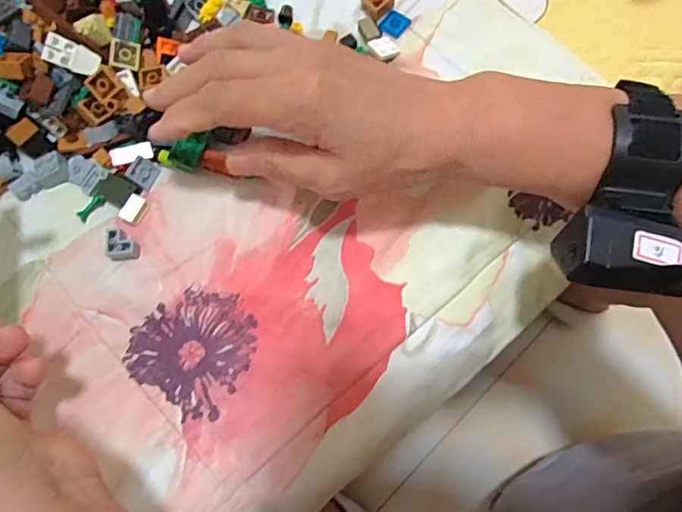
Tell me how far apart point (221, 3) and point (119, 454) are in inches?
11.29

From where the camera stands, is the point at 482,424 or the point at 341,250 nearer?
the point at 341,250

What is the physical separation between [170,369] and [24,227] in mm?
128

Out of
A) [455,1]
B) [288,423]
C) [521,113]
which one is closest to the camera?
[521,113]

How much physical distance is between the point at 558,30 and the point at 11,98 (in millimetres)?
347

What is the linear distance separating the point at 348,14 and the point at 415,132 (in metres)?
0.149

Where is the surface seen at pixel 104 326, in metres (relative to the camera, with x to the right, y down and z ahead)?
(-0.134, 0.040, 0.300)

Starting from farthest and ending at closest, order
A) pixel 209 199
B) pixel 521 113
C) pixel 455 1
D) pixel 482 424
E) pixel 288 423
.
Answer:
1. pixel 482 424
2. pixel 455 1
3. pixel 209 199
4. pixel 288 423
5. pixel 521 113

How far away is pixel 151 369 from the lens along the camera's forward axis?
0.293 m

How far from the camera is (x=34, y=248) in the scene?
31.3 cm

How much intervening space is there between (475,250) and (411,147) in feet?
0.303

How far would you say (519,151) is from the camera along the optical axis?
250 mm

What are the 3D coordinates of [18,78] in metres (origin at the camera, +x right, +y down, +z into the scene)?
(-0.190, -0.105, 0.311)

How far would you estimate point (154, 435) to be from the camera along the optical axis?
28.2 centimetres

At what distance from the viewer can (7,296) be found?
30.4 centimetres

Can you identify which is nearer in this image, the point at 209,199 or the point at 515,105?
the point at 515,105

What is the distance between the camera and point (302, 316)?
0.298m

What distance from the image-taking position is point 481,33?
0.345 meters

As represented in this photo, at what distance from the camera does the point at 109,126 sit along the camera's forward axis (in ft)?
1.072

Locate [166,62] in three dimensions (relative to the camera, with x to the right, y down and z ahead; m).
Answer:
(-0.111, -0.123, 0.337)

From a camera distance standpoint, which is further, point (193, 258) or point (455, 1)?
point (455, 1)

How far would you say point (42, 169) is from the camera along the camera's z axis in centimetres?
32.1

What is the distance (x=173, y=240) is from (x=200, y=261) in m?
0.021
